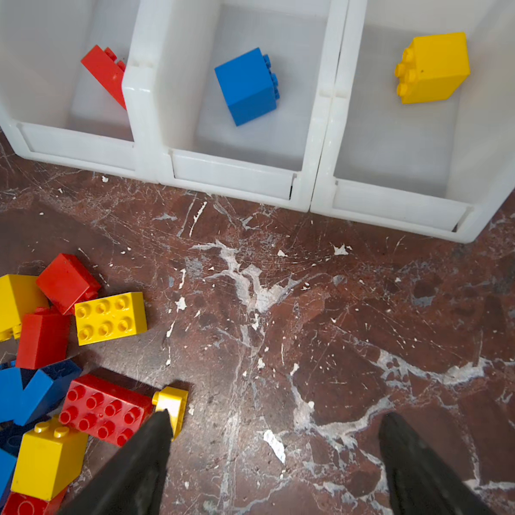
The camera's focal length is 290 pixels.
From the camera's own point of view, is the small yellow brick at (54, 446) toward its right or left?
left
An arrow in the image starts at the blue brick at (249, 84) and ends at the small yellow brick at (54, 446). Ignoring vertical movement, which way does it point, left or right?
left
